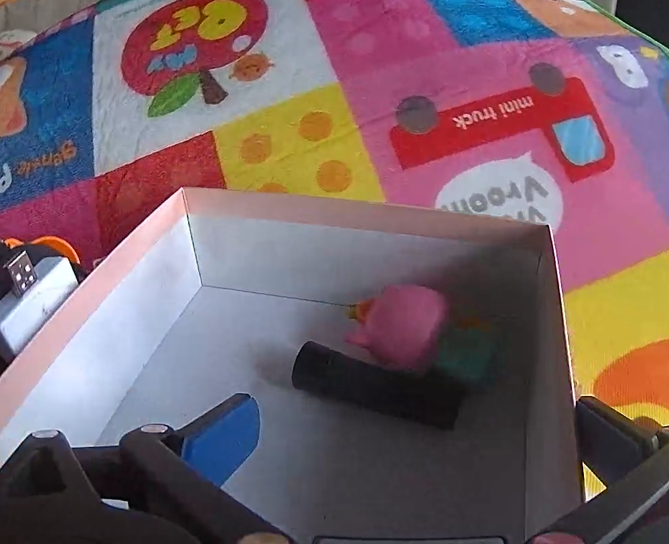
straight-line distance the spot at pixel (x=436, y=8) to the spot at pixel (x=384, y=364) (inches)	12
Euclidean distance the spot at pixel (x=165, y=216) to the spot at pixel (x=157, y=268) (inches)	1
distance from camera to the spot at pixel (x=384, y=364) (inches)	9
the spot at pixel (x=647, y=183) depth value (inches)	12
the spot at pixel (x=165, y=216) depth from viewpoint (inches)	9
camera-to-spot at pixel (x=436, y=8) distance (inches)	14
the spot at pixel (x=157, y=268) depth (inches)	9
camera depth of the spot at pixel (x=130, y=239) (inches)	8
